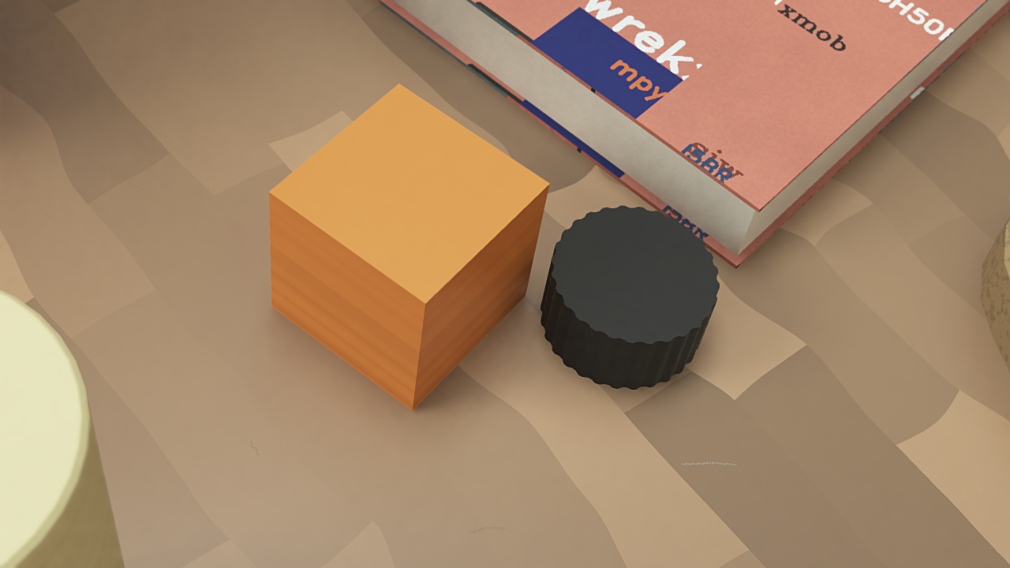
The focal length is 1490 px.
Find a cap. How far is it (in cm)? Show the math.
Pixel: (628, 297)
Opposite edges: (608, 384), (651, 212)
Apparent size = √((651 − 608)² + (384 − 212)²) = 177 px
Physical size ≈ 3.3 cm
Distance = focal length × physical size / apparent size = 1490 × 3.3 / 177 = 27.8 cm
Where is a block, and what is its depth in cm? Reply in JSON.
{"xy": [403, 243], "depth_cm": 24.4}
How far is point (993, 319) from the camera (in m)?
0.289
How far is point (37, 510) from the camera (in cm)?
14.9
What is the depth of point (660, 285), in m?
0.268
